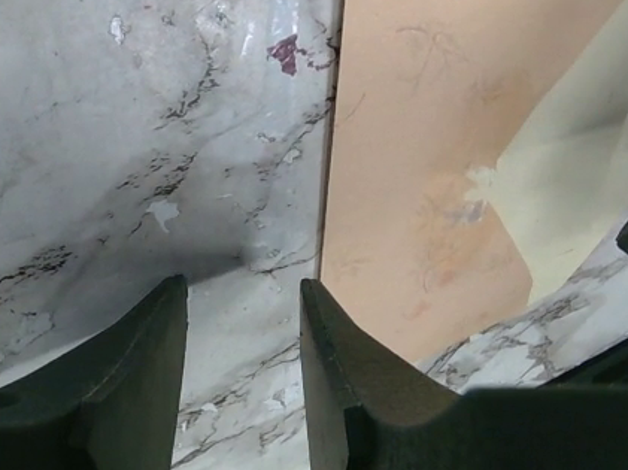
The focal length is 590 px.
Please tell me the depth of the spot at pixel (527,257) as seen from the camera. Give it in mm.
~242 mm
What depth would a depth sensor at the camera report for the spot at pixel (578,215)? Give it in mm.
~247 mm
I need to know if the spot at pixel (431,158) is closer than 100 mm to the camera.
No
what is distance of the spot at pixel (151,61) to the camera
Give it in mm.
~115 mm
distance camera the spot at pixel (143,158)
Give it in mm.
~126 mm
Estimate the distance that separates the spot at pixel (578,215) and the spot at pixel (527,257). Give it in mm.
~28 mm
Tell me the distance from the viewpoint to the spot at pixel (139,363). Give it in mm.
~93 mm
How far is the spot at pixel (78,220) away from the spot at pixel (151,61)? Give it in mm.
~38 mm
